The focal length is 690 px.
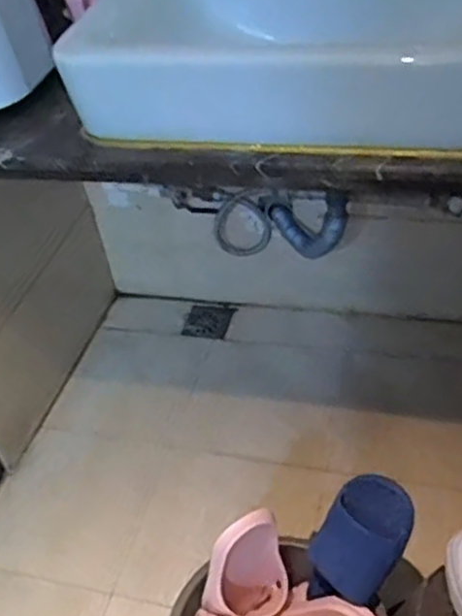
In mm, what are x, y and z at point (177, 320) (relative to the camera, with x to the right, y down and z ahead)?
(-123, 30, 1579)

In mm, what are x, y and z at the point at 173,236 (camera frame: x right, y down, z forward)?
(-123, -151, 1474)

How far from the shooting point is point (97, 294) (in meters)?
1.502

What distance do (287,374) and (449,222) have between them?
0.435 meters

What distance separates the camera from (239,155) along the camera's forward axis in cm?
72.0

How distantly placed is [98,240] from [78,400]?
37.2cm

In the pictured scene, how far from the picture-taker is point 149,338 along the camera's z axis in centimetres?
154.6

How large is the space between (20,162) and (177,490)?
2.090 ft

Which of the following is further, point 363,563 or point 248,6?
point 248,6

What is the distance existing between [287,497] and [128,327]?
0.596 metres

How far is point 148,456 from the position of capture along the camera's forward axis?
48.71 inches

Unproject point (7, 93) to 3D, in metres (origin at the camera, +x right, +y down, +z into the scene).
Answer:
(-0.270, -0.258, 0.846)

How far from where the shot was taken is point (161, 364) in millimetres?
1491

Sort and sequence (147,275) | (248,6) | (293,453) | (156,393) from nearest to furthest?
1. (248,6)
2. (293,453)
3. (156,393)
4. (147,275)

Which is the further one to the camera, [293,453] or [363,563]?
[293,453]

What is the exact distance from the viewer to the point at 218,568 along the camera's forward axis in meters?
0.820

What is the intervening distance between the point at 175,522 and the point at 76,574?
0.179 metres

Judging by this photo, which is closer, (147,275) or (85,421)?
(85,421)

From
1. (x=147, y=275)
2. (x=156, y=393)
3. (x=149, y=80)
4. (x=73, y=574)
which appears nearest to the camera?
(x=149, y=80)

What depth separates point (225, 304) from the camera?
156.1 centimetres

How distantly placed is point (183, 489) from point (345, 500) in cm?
42.4

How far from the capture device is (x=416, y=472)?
1193mm

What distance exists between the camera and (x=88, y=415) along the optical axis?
133.0cm
